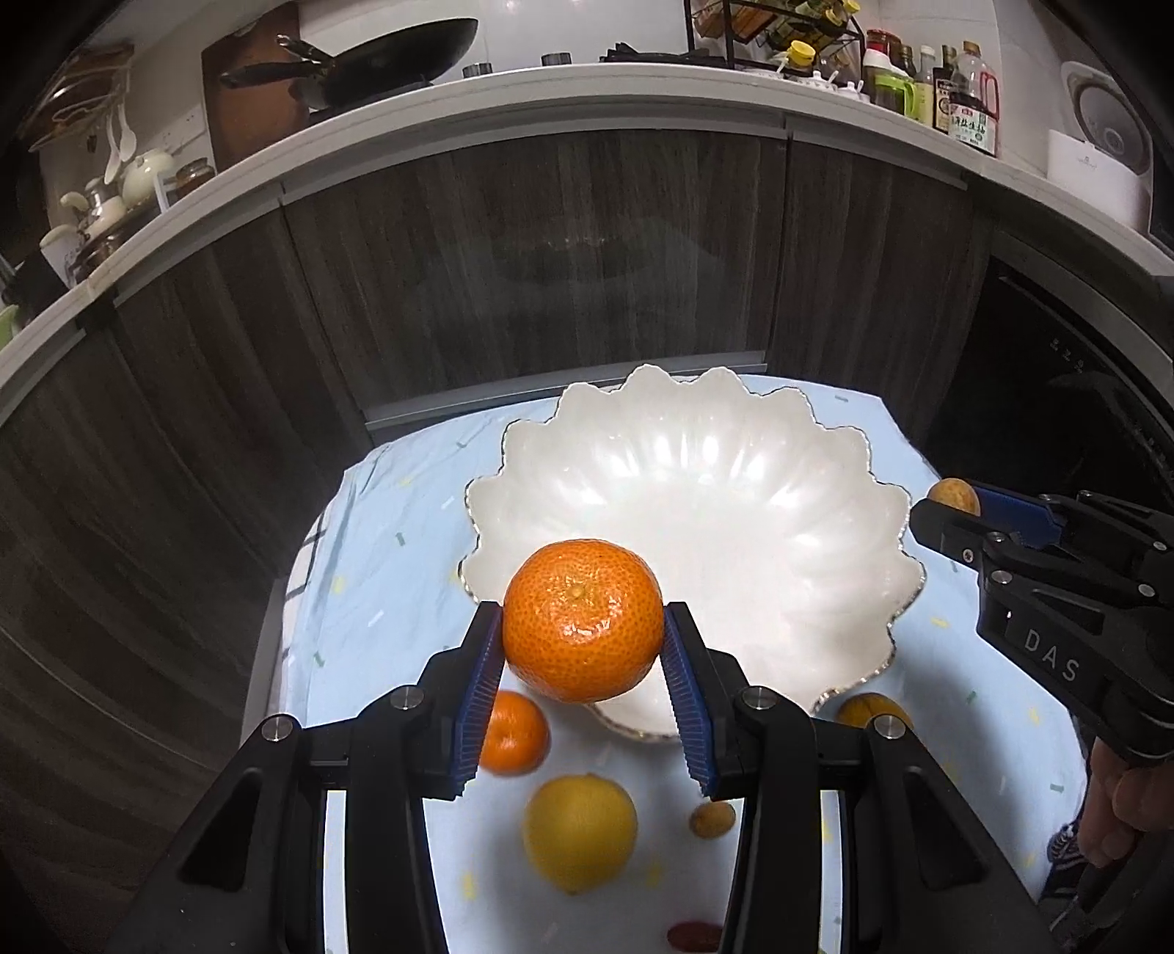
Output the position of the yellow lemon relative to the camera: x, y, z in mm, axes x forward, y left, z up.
(156, 1, -144)
